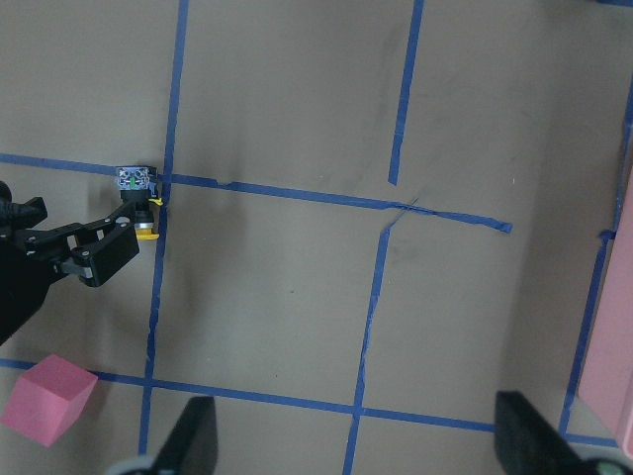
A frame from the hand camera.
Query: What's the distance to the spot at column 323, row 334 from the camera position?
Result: about 20.3 inches
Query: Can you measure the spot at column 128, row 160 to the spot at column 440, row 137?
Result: about 13.3 inches
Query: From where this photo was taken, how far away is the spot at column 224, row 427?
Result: about 20.9 inches
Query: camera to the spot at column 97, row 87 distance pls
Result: about 19.3 inches
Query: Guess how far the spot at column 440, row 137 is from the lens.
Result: about 19.2 inches
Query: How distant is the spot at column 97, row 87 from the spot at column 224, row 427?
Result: about 15.8 inches
